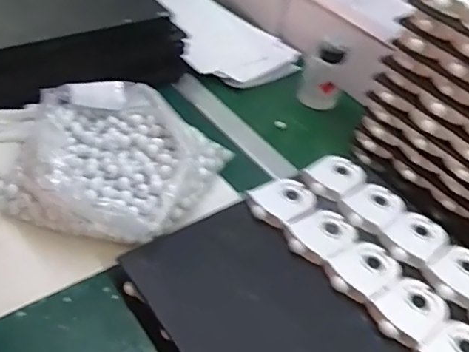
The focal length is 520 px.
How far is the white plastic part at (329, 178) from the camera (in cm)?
67.4
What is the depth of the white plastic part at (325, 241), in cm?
59.7
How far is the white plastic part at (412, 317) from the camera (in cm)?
53.3
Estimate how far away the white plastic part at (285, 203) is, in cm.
63.0
